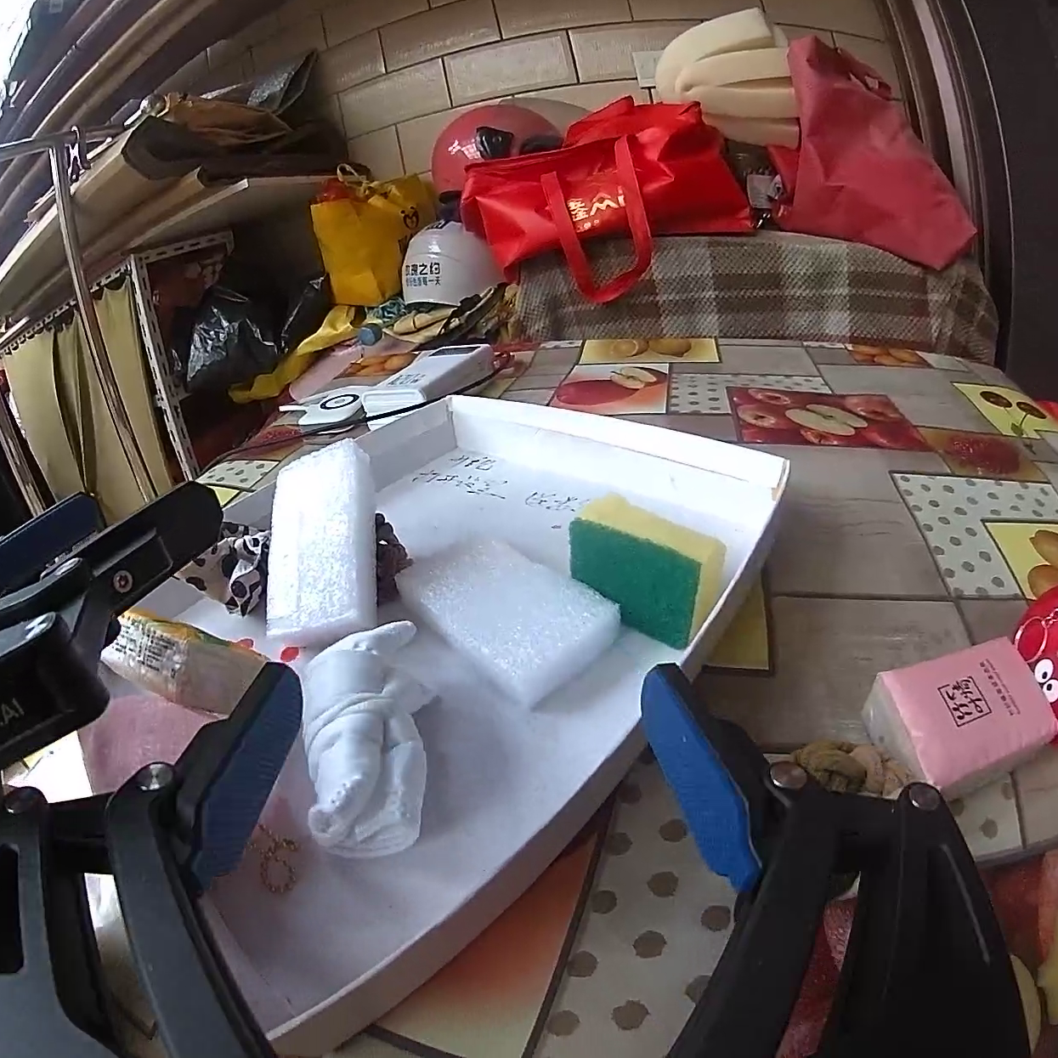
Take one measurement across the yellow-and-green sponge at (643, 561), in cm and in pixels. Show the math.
Actual size ≈ 4.2 cm
Edge pixels: (620, 614), (663, 518)
Apparent size = √((663 − 620)² + (614 − 518)²) = 105 px
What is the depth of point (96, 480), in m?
1.25
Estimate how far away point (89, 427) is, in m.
1.14
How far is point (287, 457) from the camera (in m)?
0.45
